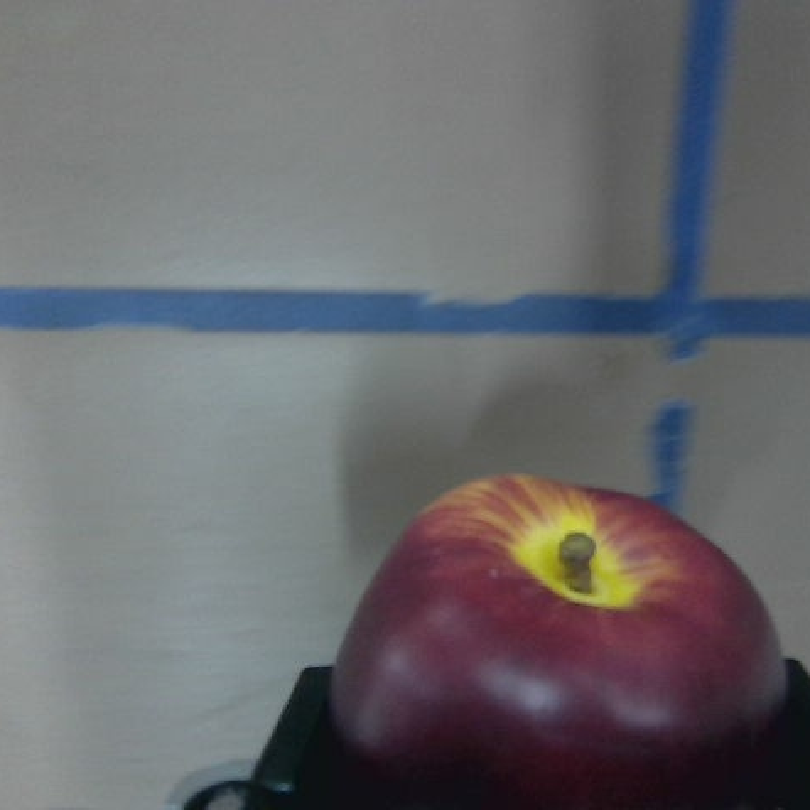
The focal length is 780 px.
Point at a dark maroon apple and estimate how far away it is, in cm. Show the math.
Position in the image: (554, 648)
Opposite edges: (356, 612), (784, 693)
Apparent size = √((784 - 356)² + (693 - 612)²) = 436 px
True size ≈ 7.7 cm
Depth = focal length × true size / apparent size = 780 × 7.7 / 436 = 13.8 cm
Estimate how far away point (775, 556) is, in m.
0.21
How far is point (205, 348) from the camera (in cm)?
19.2
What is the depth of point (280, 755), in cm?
11.8
